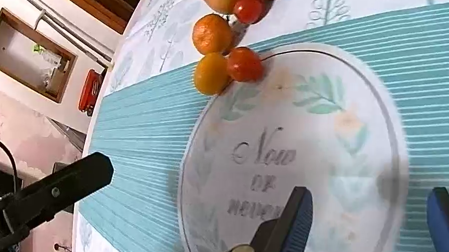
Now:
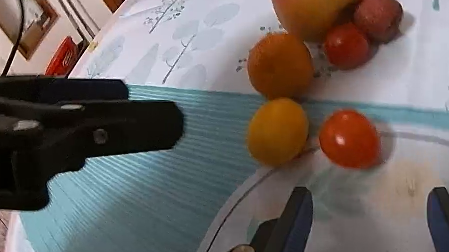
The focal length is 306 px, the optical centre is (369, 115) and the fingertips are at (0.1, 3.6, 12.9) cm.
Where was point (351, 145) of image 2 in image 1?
[239, 67]
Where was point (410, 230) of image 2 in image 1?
[279, 110]
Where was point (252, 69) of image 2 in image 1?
[195, 42]
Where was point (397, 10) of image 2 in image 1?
out of view
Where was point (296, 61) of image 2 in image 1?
[215, 29]
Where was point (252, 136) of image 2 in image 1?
[195, 83]
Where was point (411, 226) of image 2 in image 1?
[279, 107]
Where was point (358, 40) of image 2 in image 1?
[254, 3]
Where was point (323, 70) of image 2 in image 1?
[242, 28]
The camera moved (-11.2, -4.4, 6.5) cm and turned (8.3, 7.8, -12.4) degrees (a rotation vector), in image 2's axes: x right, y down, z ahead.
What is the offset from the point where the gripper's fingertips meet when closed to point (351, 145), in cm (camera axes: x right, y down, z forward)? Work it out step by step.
In image 1: (239, 67)
Lens distortion: too large to triangulate
Depth ≈ 14.0 cm
Right of the camera = (x − centre x) × depth / focal length = (351 − 369) × 14.0 / 306 = -0.8 cm
Down from the camera = (y − centre y) × depth / focal length = (145 − 115) × 14.0 / 306 = 1.4 cm
Offset = (right, down, depth) − fingertips = (-0.8, 1.4, 14.0) − (0.1, 3.6, 12.9) = (-0.9, -2.2, 1.1) cm
Between the fingers? no
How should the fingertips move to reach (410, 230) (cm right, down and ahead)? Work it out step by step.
In image 1: (279, 110)
Lens distortion: small
Without the rotation = (279, 110) rotated by (-8.3, -7.8, 12.4) degrees = (230, 130)
Parallax in x = 230 − 410 = -180 px
Pixels from centre = 230 − 369 = -139 px
Depth = (focal length × move right − pixels from centre × move ahead) / parallax = (306 × (-11.2) − (-139) × 6.5) / (-180) = (-3427.2 − (-903.5)) / (-180) = -2523.7 / (-180) = 14.0 cm
Right of the camera ≈ 2.0 cm
Down from the camera ≈ 5.6 cm
Offset = (right, down, depth) − fingertips = (2.0, 5.6, 14.0) − (0.1, 3.6, 12.9) = (1.9, 2.0, 1.1) cm
Between the fingers? no
